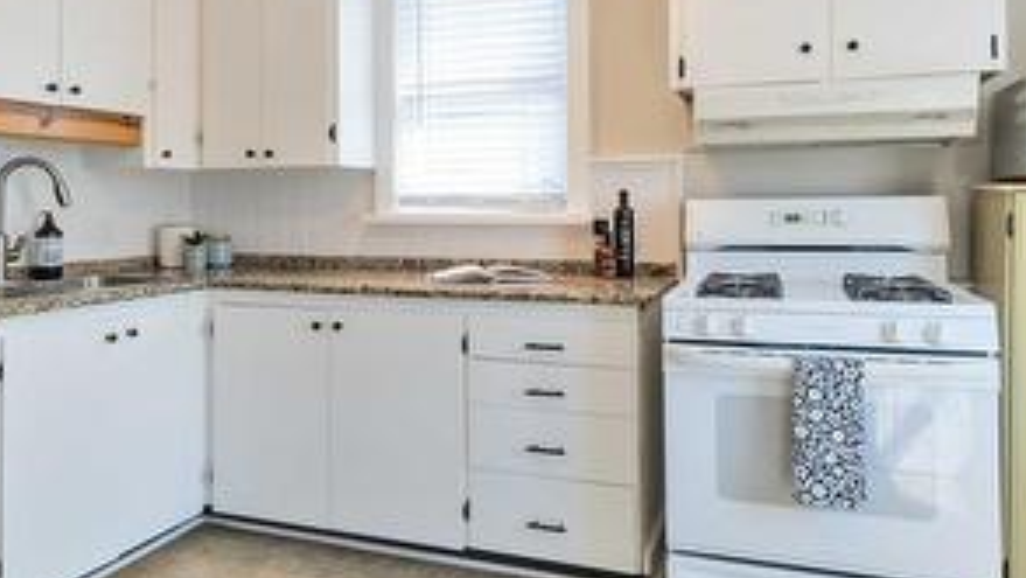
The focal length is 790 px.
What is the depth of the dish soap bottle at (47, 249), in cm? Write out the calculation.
Opposite edges: (46, 210), (46, 280)
Actual size ≈ 25.3 cm
Size in pixels = 280 - 210 = 70 px
Distance from the camera = focal length × actual size / size in pixels = 790 × 25.3 / 70 = 285.5 cm
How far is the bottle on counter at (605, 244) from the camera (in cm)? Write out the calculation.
Opposite edges: (600, 217), (606, 277)
Actual size ≈ 22.1 cm
Size in pixels = √((606 - 600)² + (277 - 217)²) = 60 px
Distance from the camera = focal length × actual size / size in pixels = 790 × 22.1 / 60 = 291.0 cm
